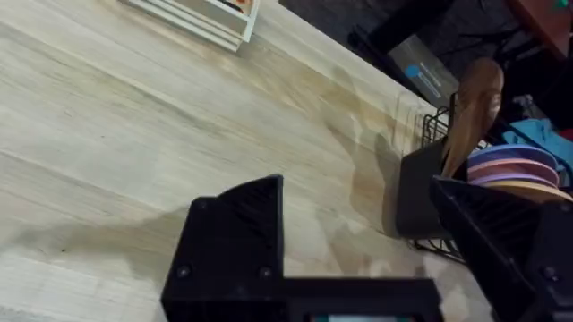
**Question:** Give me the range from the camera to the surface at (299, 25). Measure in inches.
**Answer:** Estimated at 23.3 inches.

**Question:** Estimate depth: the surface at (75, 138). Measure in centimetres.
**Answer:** It's 38.2 centimetres away.

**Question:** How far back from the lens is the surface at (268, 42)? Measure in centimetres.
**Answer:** I'd say 55.0 centimetres.

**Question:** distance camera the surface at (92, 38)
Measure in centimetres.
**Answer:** It's about 42.0 centimetres away.

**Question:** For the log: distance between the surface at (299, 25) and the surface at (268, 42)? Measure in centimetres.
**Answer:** 8.4 centimetres

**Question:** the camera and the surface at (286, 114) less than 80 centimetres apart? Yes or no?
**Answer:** yes

